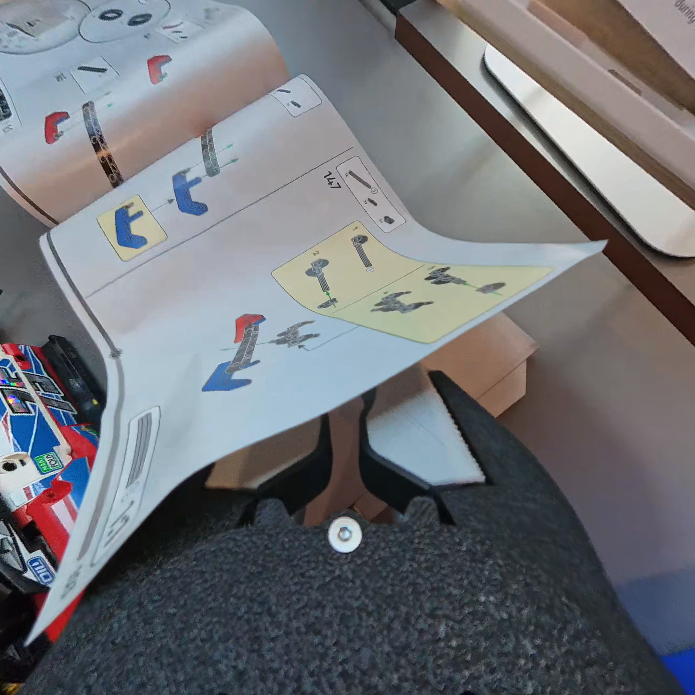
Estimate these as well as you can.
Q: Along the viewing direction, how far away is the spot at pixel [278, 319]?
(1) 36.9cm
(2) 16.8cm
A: (2) 16.8cm
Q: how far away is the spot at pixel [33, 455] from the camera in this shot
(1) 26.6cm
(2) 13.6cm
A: (2) 13.6cm
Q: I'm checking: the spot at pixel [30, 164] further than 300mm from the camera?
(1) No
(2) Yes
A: (1) No
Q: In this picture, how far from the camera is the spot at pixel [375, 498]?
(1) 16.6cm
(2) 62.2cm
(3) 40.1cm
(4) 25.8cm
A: (1) 16.6cm
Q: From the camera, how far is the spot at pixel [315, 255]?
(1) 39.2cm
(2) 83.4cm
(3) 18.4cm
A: (3) 18.4cm
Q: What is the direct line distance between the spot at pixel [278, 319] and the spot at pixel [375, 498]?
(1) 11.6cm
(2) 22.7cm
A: (1) 11.6cm
